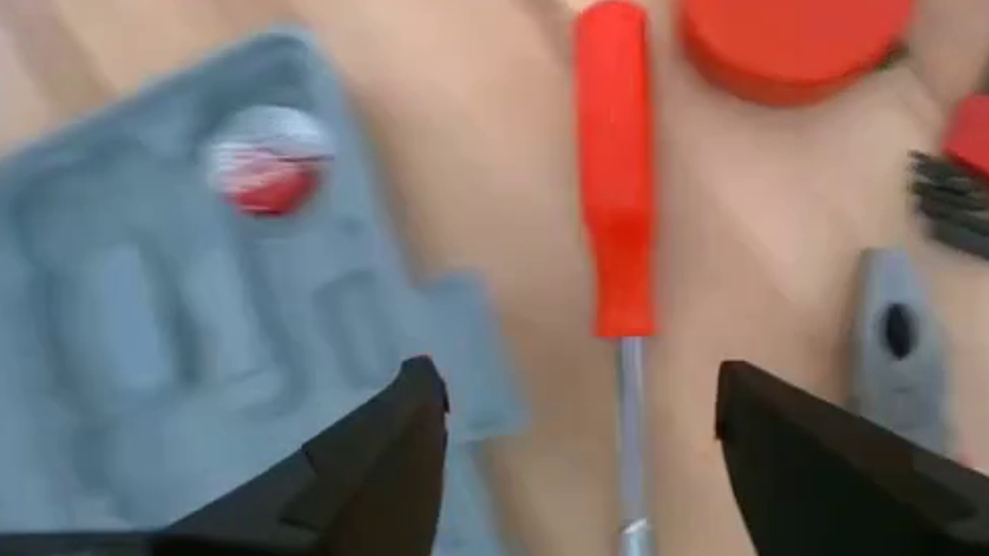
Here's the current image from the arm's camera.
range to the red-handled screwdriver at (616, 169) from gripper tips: 79mm
